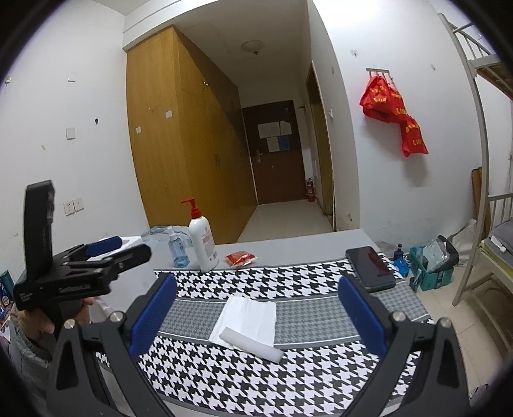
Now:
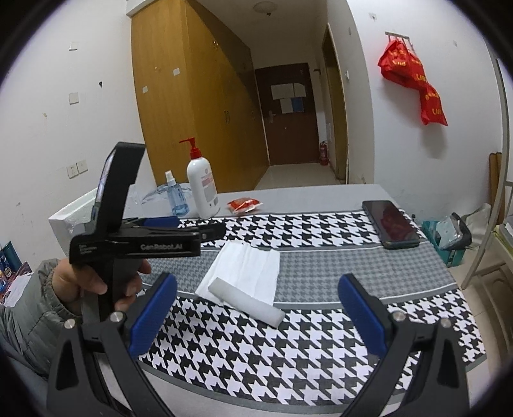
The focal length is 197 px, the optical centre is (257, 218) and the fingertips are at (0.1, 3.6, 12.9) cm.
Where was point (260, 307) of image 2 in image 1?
[263, 348]
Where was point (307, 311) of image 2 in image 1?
[300, 349]
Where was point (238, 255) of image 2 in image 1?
[241, 307]
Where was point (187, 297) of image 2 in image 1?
[201, 343]
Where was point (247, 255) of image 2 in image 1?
[248, 307]
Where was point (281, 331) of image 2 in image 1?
[282, 365]
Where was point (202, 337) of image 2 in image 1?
[219, 374]
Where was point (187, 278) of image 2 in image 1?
[198, 327]
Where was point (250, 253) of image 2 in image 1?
[251, 305]
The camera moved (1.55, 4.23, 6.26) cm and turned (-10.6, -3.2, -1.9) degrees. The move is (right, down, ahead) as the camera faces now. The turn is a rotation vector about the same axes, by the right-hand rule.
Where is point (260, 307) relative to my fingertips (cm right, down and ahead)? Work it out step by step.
Match in image 1: (263, 348)
Lens distortion: large, but it has little effect on this depth
With the camera's turn undone = (263, 348) rotated by (10.6, 3.2, 1.9) degrees = (270, 301)
Shift in x = 270 - 260 = 10 px
Pixels from centre = 270 - 257 = 13 px
Depth = (focal length × move right - pixels from centre × move ahead) / shift = (197 × 1.55 - 13 × 6.26) / 10 = (305.35 - 81.38) / 10 = 223.97 / 10 = 22.4 cm
Right of the camera ≈ 0.4 cm
Down from the camera ≈ 10.9 cm
From the fingertips = (right, down, depth) - fingertips = (0.4, 10.9, 22.4) - (0.1, 3.6, 12.9) = (0.3, 7.3, 9.5) cm
Would closing now pinch that exact spot? no
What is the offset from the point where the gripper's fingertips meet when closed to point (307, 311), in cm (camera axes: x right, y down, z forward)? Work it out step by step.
Match in image 1: (300, 349)
Lens distortion: too large to triangulate
Depth ≈ 21.0 cm
Right of the camera ≈ 6.0 cm
Down from the camera ≈ 11.1 cm
From the fingertips = (right, down, depth) - fingertips = (6.0, 11.1, 21.0) - (0.1, 3.6, 12.9) = (5.9, 7.5, 8.1) cm
Would closing now pinch that exact spot? no
